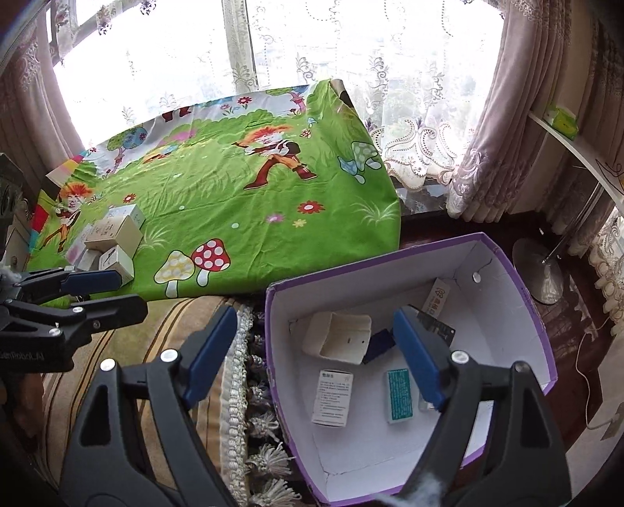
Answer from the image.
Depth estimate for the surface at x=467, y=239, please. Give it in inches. 11.0 in.
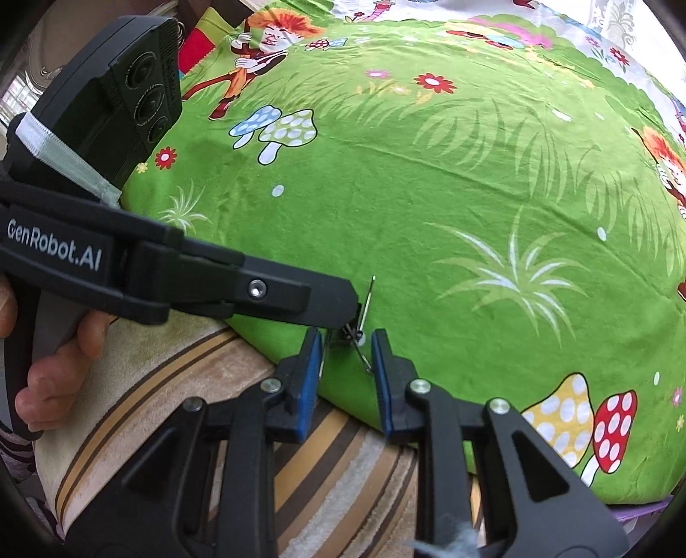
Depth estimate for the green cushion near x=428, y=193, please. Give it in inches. 6.0 in.
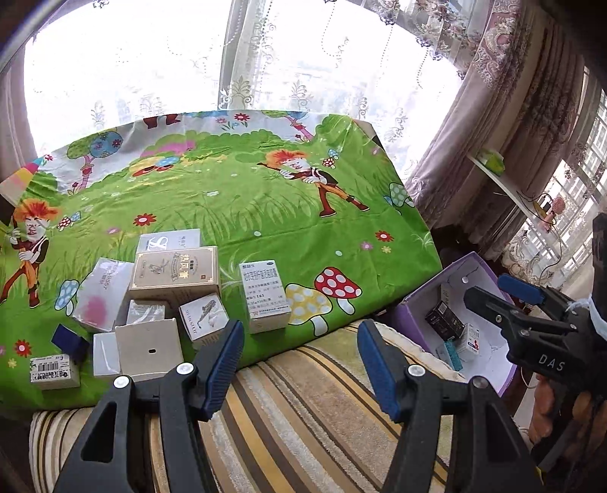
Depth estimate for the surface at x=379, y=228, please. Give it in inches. 15.7 in.
